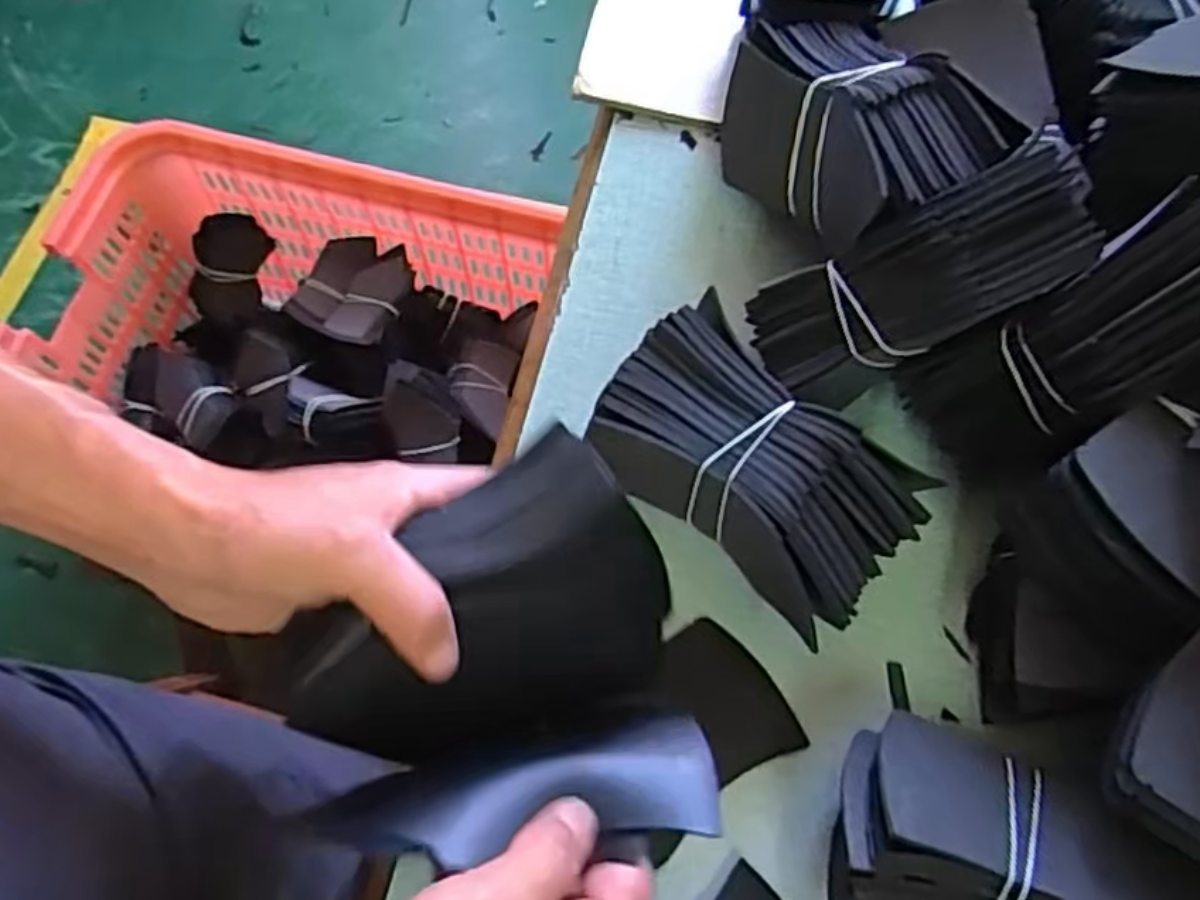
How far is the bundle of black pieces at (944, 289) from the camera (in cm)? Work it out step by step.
Endpoints: (765, 367), (1089, 186)
Physical size ≈ 16.5 cm
Size in the image = √((1089 − 765)² + (367 − 186)²) = 371 px
Focal length ≈ 910 px
Depth = focal length × physical size / size in the image = 910 × 16.5 / 371 = 40.5 cm
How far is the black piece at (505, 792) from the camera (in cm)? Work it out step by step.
Endpoints: (294, 825), (706, 737)
Physical size ≈ 14.9 cm
Size in the image = √((706 − 294)² + (825 − 737)²) = 421 px
Depth = focal length × physical size / size in the image = 910 × 14.9 / 421 = 32.2 cm
